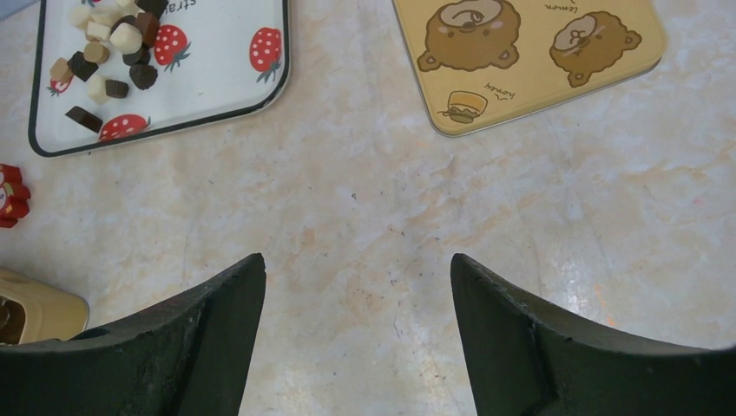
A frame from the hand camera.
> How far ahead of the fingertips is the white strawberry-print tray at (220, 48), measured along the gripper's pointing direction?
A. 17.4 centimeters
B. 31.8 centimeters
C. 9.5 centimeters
B
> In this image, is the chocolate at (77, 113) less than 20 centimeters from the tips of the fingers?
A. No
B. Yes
A
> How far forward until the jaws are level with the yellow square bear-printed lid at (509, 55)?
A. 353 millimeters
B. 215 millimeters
B
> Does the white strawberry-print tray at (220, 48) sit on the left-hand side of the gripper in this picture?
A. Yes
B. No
A
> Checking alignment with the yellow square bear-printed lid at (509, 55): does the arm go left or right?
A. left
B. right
B
